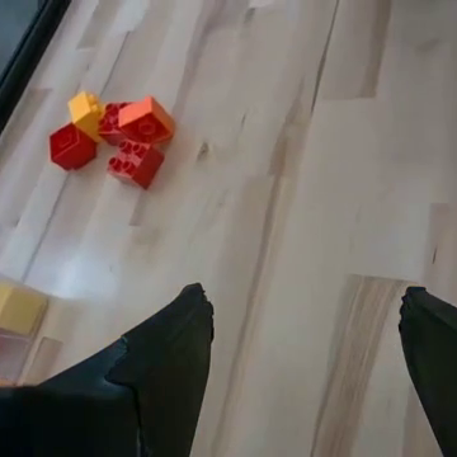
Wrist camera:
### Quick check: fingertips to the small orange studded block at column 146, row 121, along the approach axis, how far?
Projected onto the approach axis, the distance from the fingertips to the small orange studded block at column 146, row 121 comes to 24.3 cm.

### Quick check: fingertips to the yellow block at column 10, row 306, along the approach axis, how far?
Projected onto the approach axis, the distance from the fingertips to the yellow block at column 10, row 306 comes to 16.5 cm.

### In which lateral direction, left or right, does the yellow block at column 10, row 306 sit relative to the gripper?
The lateral correction needed for the yellow block at column 10, row 306 is to the left.

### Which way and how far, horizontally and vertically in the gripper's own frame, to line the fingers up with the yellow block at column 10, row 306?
Aligning the claw with the yellow block at column 10, row 306 in gripper coordinates takes 20.1 cm to the left and 9.7 cm down.

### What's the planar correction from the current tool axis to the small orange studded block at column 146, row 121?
In the tool frame, pointing the fingers straight at the small orange studded block at column 146, row 121 calls for a shift of 11.0 cm to the left and 2.7 cm up.

